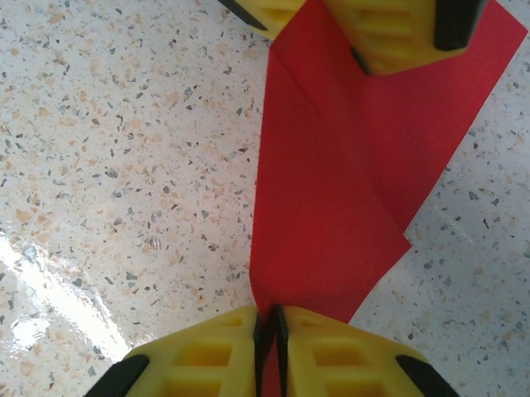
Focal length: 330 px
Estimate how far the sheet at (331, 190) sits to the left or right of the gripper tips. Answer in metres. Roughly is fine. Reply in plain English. With respect to the gripper tips, the lateral displacement of the sheet at (331, 190) is 0.02 metres to the right.
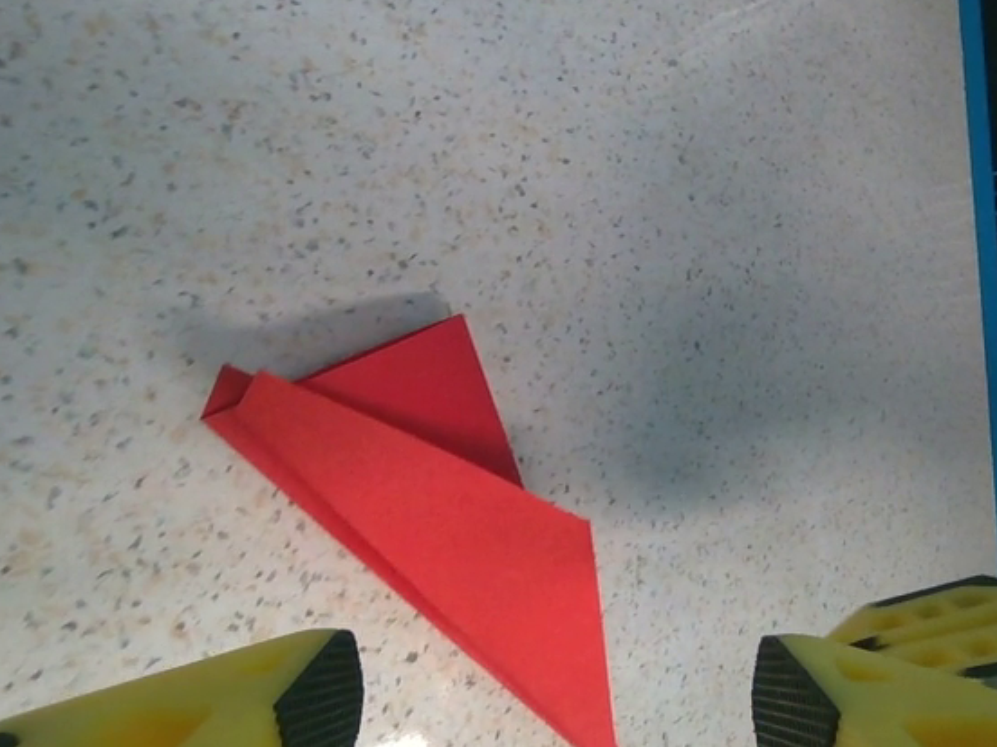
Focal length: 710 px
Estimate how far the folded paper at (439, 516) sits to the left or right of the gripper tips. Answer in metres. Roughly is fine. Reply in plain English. With respect to the gripper tips, the lateral displacement of the folded paper at (439, 516) is 0.03 metres to the left.
